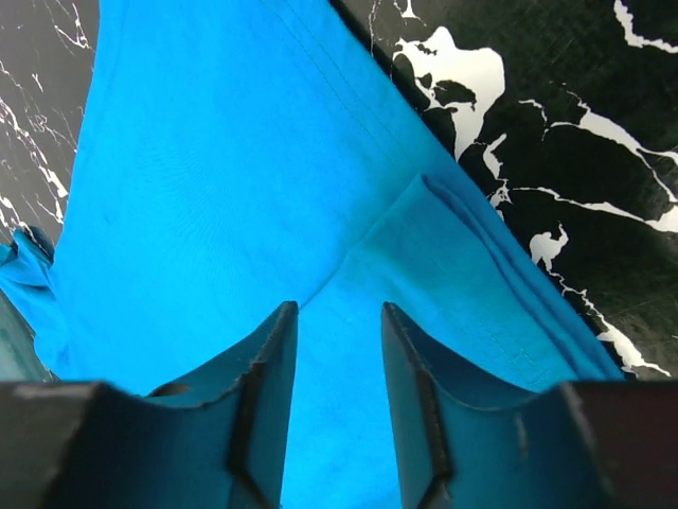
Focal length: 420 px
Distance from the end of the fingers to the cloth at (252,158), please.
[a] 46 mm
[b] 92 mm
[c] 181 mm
[b]
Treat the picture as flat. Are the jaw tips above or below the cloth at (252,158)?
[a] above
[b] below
[b]
